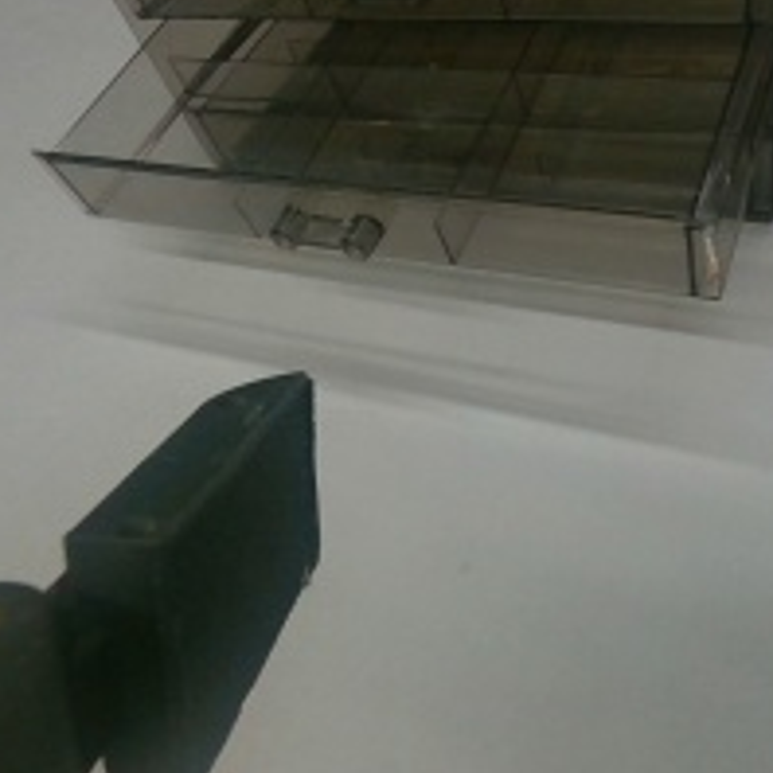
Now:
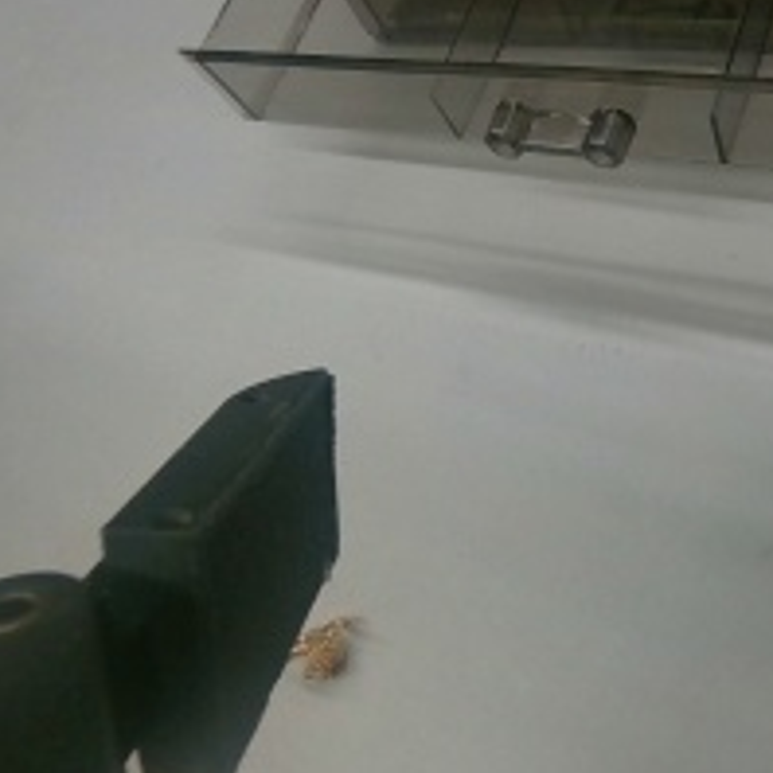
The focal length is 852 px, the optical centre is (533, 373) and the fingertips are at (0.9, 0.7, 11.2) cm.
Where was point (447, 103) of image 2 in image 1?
[247, 208]
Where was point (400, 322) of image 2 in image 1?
[198, 389]
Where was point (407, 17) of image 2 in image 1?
[245, 151]
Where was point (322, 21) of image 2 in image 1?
[167, 144]
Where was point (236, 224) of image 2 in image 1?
[70, 306]
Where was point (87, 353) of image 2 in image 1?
out of view
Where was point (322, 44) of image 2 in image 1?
[158, 158]
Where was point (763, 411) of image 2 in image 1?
[478, 461]
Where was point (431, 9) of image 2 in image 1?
[262, 145]
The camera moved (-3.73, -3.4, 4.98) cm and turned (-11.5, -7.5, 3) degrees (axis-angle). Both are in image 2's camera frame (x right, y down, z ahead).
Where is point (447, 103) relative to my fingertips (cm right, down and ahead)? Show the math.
In image 1: (247, 208)
Lens distortion: small
With the camera's turn undone = (247, 208) rotated by (11.5, 7.5, -3) degrees = (341, 43)
Shift in x = 341 - 447 = -106 px
Pixels from centre = 341 - 533 = -192 px
Depth = (focal length × move right - pixels from centre × move ahead) / shift = (852 × (-3.73) - (-192) × 4.98) / (-106) = (-3177.96 - (-956.16)) / (-106) = -2221.8 / (-106) = 21.0 cm
Right of the camera = (x - centre x) × depth / focal length = (447 - 533) × 21.0 / 852 = -2.1 cm
Down from the camera = (y - centre y) × depth / focal length = (103 - 373) × 21.0 / 852 = -6.7 cm
Offset = (right, down, depth) - fingertips = (-2.1, -6.7, 21.0) - (0.9, 0.7, 11.2) = (-3.0, -7.4, 9.8) cm
Would the fingertips close on that exact spot? no
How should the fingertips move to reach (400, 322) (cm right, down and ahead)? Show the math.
In image 1: (198, 389)
Lens distortion: small
With the camera's turn undone = (198, 389) rotated by (11.5, 7.5, -3) degrees = (314, 233)
Shift in y = 233 - 322 = -89 px
Pixels from centre = 233 - 373 = -140 px
Depth = (focal length × move down - pixels from centre × move ahead) / shift = (852 × (-3.4) - (-140) × 4.98) / (-89) = (-2896.8 - (-697.2)) / (-89) = -2199.6 / (-89) = 24.7 cm
Right of the camera = (x - centre x) × depth / focal length = (400 - 533) × 24.7 / 852 = -3.9 cm
Down from the camera = (y - centre y) × depth / focal length = (322 - 373) × 24.7 / 852 = -1.5 cm
Offset = (right, down, depth) - fingertips = (-3.9, -1.5, 24.7) - (0.9, 0.7, 11.2) = (-4.8, -2.2, 13.5) cm
Would the fingertips close on that exact spot? no
